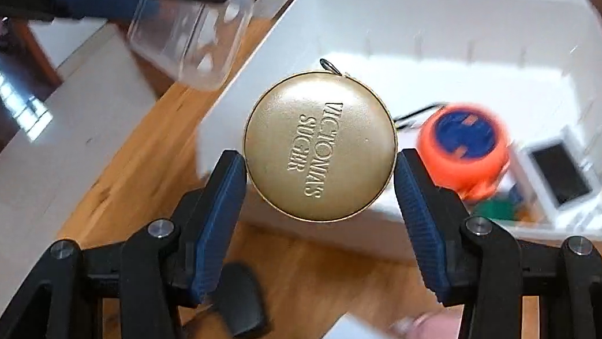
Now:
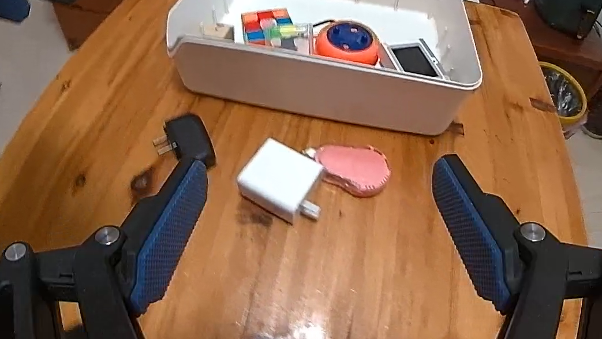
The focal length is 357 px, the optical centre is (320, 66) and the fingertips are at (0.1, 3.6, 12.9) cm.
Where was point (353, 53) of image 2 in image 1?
[472, 164]
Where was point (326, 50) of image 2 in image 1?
[436, 163]
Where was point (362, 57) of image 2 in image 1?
[484, 169]
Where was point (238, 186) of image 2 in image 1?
out of view
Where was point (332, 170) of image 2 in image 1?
out of view
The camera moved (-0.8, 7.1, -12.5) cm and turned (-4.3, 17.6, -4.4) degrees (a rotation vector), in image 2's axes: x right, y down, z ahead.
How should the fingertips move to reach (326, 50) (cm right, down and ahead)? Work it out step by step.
In image 1: (436, 163)
Lens distortion: small
Corrected for the turn = (436, 163) rotated by (4.3, -17.6, 4.4) degrees = (315, 135)
Parallax in y = 135 - 50 = 85 px
Pixels from centre = 135 - 66 = 69 px
Depth = (focal length * move down - pixels from centre * move ahead) / parallax = (357 * 7.1 - 69 * (-12.5)) / 85 = (2534.7 - (-862.5)) / 85 = 3397.2 / 85 = 40.0 cm
Right of the camera = (x - centre x) * depth / focal length = (326 - 320) * 40.0 / 357 = 0.7 cm
Down from the camera = (y - centre y) * depth / focal length = (50 - 66) * 40.0 / 357 = -1.8 cm
From the fingertips = (right, down, depth) - fingertips = (0.7, -1.8, 40.0) - (0.1, 3.6, 12.9) = (0.6, -5.4, 27.1) cm
Between the fingers? no
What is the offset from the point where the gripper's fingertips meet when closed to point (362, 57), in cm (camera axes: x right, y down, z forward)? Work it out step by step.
In image 1: (484, 169)
Lens distortion: too large to triangulate
Depth: about 38.8 cm
Right of the camera = (x - centre x) * depth / focal length = (362 - 320) * 38.8 / 357 = 4.6 cm
Down from the camera = (y - centre y) * depth / focal length = (57 - 66) * 38.8 / 357 = -1.0 cm
From the fingertips = (right, down, depth) - fingertips = (4.6, -1.0, 38.8) - (0.1, 3.6, 12.9) = (4.5, -4.6, 25.9) cm
Between the fingers? no
